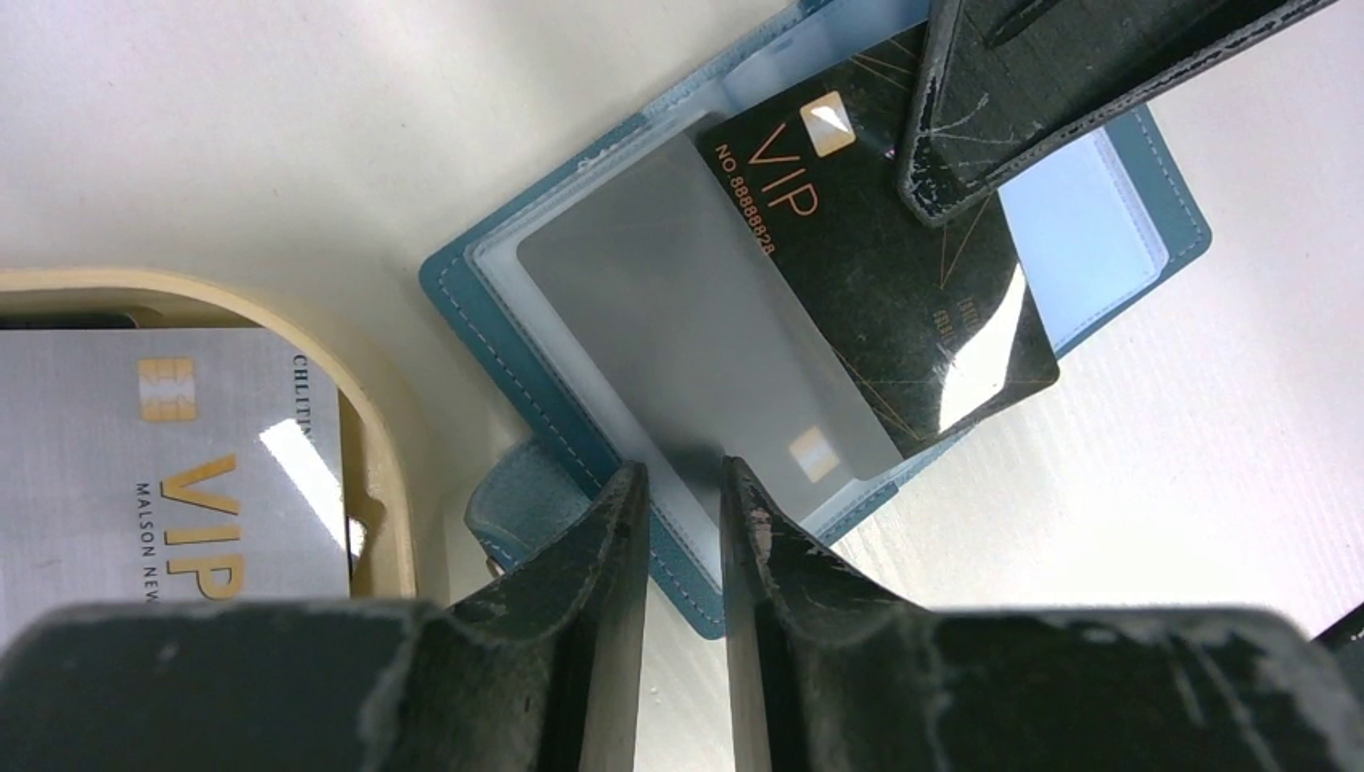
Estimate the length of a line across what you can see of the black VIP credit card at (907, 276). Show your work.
Actual span ~ 8.4 cm
Endpoints: (807, 80), (980, 418)
Apparent span = sqrt((980 - 807)**2 + (418 - 80)**2) = 380 px
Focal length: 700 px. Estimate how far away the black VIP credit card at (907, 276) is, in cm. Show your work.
Distance = focal length * actual span / apparent span = 700 * 8.4 / 380 = 15.5 cm
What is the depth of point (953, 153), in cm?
13.7
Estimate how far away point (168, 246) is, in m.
0.132
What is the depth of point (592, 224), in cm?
14.1
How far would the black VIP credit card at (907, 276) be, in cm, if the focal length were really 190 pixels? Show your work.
Distance = focal length * actual span / apparent span = 190 * 8.4 / 380 = 4.2 cm
